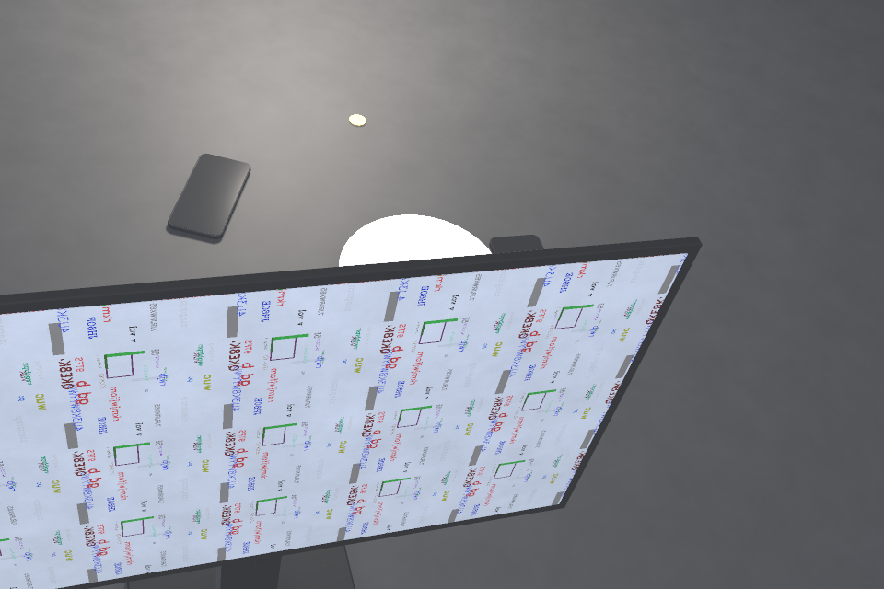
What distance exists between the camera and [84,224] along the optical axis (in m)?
1.328

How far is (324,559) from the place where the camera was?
1071 mm

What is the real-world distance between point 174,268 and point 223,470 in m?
0.560

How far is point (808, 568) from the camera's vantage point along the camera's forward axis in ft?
3.874

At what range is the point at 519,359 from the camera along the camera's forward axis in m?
0.795

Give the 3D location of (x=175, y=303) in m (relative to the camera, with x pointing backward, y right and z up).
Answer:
(-0.640, -0.165, -0.005)

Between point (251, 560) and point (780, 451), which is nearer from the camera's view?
point (251, 560)

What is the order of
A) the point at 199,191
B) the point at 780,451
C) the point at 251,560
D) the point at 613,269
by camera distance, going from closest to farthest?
the point at 613,269
the point at 251,560
the point at 780,451
the point at 199,191

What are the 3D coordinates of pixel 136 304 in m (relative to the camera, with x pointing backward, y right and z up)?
(-0.631, -0.186, -0.006)

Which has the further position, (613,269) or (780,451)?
(780,451)

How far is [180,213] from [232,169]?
0.113 m

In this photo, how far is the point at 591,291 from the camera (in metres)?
0.752

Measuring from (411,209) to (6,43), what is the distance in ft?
2.155

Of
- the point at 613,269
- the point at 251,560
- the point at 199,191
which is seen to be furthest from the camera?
the point at 199,191

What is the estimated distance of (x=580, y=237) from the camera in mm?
1479

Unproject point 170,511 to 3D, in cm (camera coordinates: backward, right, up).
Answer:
(-82.4, -21.6, -17.2)

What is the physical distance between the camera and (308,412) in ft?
2.531

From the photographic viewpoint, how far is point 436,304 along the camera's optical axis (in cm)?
71.3

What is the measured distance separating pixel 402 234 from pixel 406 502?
1.814 ft

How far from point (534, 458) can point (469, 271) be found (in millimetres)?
288

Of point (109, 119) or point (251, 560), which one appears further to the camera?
point (109, 119)

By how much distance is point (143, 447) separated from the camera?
29.42 inches

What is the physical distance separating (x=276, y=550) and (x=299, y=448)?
0.541 ft
